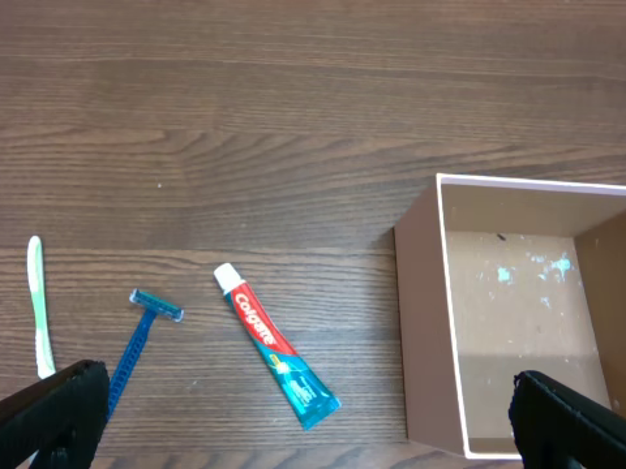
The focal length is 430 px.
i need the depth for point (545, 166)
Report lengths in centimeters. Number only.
44.6
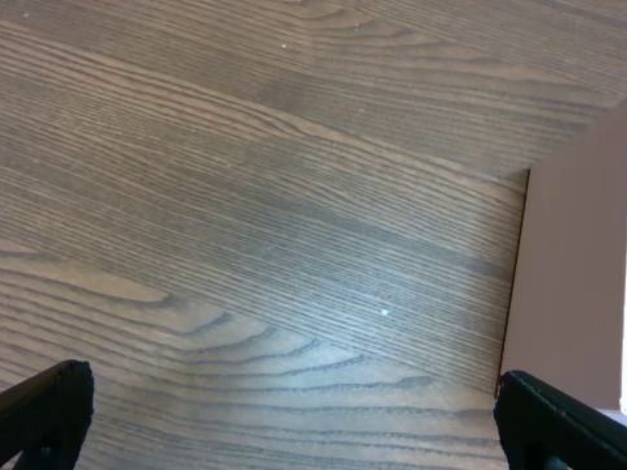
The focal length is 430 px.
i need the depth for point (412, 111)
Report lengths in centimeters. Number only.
34.8
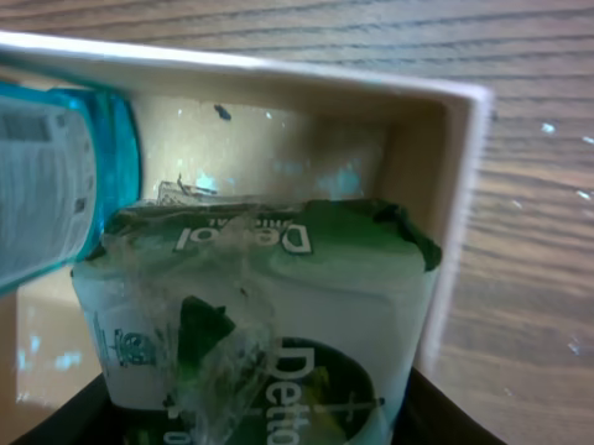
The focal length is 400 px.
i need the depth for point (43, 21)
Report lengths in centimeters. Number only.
18.5
